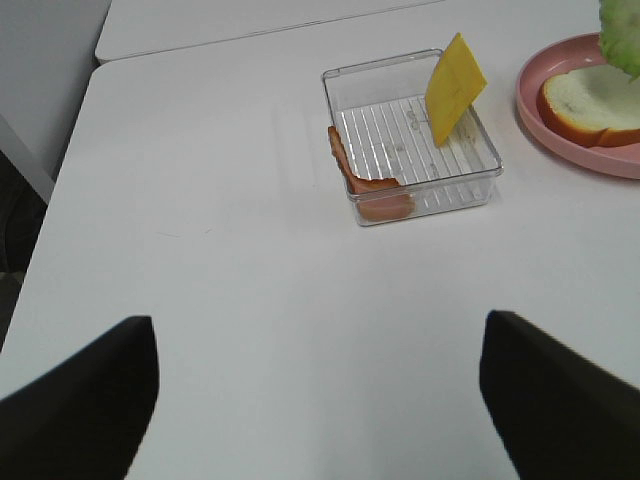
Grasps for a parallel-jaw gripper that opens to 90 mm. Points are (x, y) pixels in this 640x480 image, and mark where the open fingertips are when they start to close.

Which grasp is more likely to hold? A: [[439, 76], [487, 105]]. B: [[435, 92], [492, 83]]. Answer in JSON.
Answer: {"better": "B", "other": "slips"}

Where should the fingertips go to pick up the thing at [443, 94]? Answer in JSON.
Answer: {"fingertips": [[426, 76], [486, 70]]}

